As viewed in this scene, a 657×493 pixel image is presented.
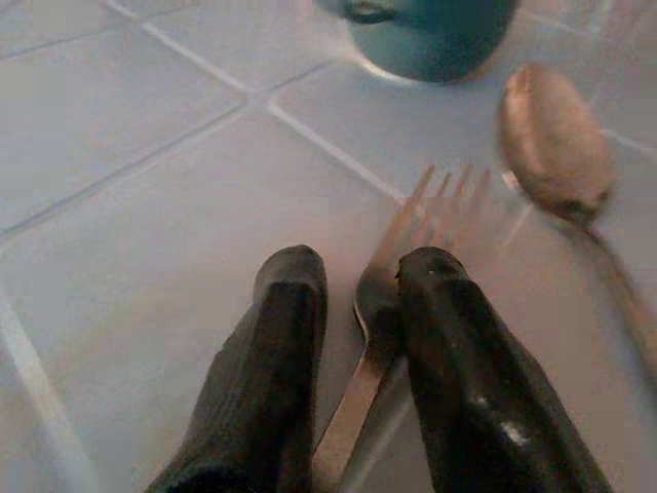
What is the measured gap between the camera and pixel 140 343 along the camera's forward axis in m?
0.097

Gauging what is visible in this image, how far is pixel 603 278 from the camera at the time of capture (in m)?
0.113

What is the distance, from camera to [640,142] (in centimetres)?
15.6

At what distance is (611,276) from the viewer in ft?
0.371

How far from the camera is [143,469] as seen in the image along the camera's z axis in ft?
0.261

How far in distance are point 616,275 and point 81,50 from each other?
0.733 feet

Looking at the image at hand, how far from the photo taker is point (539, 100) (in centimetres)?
13.8

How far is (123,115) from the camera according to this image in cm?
15.5

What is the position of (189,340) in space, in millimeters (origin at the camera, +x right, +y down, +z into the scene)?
(-33, 23, 97)

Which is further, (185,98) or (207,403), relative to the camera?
(185,98)

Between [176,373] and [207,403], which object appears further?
[176,373]

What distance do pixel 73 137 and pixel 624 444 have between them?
18.1 cm

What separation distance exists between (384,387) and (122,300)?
6.8cm

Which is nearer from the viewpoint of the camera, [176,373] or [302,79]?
[176,373]

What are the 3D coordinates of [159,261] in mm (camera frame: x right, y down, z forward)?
(-46, 5, 112)

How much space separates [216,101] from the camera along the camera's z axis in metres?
0.164

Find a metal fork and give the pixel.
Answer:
[410, 241]

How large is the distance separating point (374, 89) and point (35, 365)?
151mm
